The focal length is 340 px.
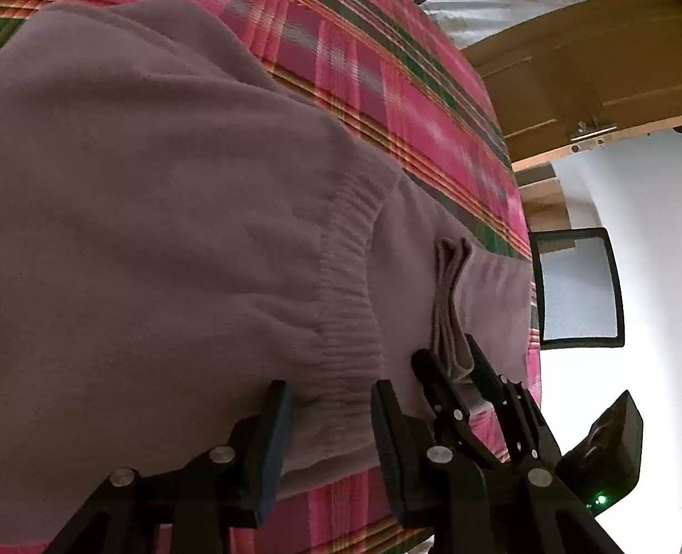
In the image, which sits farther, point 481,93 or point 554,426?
point 554,426

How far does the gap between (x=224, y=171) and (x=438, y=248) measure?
0.546 ft

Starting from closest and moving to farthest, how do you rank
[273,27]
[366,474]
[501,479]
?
1. [501,479]
2. [366,474]
3. [273,27]

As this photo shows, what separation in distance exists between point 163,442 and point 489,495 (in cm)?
9.8

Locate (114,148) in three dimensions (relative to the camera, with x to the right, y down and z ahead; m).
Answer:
(-0.076, -0.046, 0.090)

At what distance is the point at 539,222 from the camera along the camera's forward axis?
3.792 feet

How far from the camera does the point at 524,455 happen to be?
7.44 inches

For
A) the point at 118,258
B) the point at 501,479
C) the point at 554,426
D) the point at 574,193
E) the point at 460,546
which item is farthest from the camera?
the point at 574,193

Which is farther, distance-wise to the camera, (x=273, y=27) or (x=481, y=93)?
(x=481, y=93)

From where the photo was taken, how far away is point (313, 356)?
0.123 meters

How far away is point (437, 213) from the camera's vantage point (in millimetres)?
245

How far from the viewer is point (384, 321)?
191 mm

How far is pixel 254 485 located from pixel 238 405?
0.147ft

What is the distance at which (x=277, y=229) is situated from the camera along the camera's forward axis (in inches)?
5.18

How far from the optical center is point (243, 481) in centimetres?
6.7

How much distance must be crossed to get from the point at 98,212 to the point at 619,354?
1.274 meters

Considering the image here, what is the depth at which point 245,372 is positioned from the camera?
109mm

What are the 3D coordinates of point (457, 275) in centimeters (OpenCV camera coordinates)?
(8.3, -0.2, 22.9)

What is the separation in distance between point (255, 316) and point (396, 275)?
0.355ft

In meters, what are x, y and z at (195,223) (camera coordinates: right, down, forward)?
(-0.052, -0.020, 0.111)

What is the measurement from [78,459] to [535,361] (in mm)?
531

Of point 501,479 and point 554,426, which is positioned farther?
point 554,426

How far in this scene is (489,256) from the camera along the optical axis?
0.882 feet
